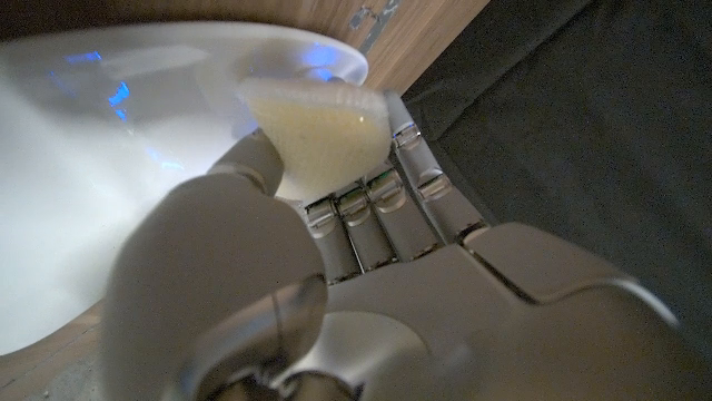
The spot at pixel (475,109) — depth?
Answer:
Around 405 mm
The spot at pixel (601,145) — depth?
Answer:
Around 327 mm
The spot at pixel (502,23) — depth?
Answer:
Around 330 mm
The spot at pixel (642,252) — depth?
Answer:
Around 357 mm
